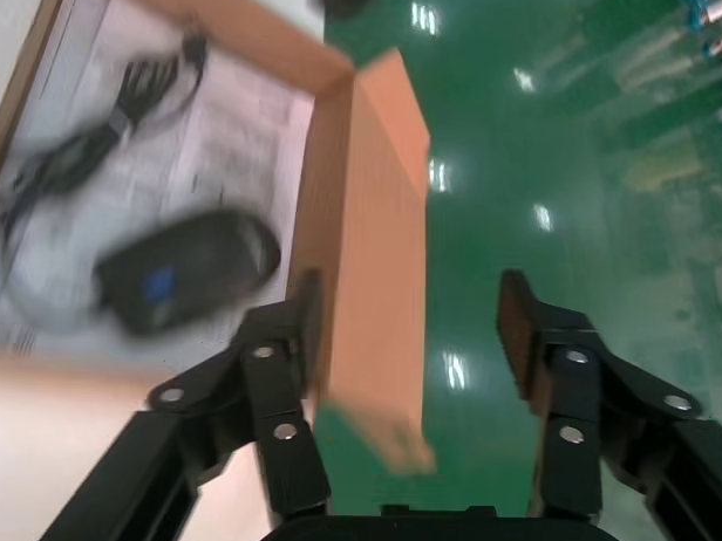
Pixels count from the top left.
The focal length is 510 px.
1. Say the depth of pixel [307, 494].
7.9 centimetres
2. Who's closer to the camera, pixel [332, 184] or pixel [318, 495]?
pixel [318, 495]
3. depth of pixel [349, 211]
33.1 centimetres
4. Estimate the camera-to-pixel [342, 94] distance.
36.0 centimetres
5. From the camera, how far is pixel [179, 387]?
10.5 centimetres
